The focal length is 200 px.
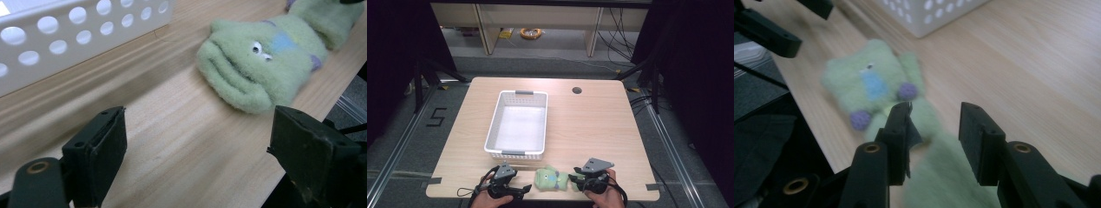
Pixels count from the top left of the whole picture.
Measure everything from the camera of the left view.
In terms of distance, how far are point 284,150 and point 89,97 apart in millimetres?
109

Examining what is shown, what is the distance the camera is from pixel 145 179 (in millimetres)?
107

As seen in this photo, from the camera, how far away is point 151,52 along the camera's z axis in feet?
0.490

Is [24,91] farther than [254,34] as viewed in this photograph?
No

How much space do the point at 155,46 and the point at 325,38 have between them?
163mm

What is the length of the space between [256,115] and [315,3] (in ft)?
0.438

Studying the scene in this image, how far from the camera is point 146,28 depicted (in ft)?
0.486

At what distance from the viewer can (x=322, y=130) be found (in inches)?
2.44

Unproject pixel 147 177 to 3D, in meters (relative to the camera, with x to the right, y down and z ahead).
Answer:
(-0.020, 0.039, 0.108)

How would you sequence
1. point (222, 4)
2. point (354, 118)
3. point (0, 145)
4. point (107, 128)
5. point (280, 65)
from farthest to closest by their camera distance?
1. point (354, 118)
2. point (222, 4)
3. point (280, 65)
4. point (0, 145)
5. point (107, 128)

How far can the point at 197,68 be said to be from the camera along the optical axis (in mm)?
149

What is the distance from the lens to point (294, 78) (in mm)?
133

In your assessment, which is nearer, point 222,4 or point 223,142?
point 223,142

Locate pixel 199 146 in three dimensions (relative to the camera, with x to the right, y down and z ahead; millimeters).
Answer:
(10, 26, 122)

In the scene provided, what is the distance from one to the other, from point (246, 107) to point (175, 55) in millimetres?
65

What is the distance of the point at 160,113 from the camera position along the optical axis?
12.7 centimetres

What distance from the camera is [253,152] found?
5.02 inches
